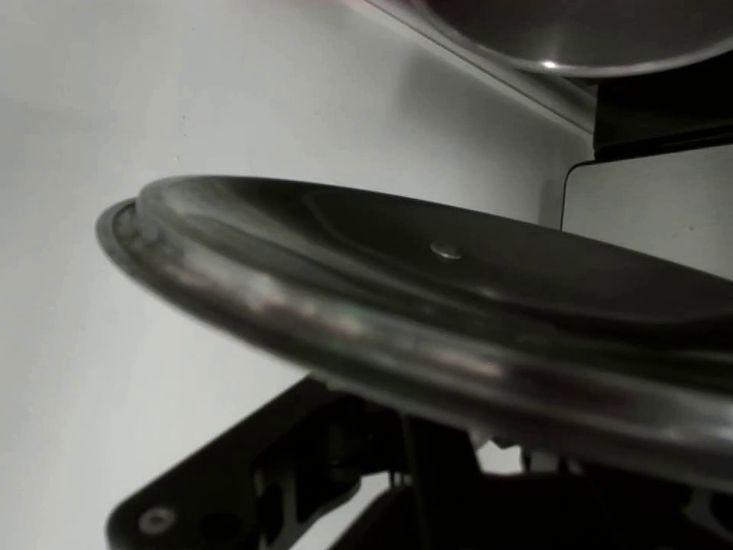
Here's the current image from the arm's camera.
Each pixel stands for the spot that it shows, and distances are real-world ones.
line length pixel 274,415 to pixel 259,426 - 4 millimeters
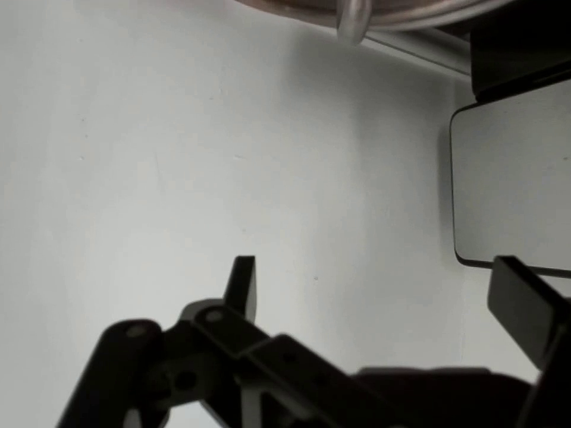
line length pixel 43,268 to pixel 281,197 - 239 millimeters
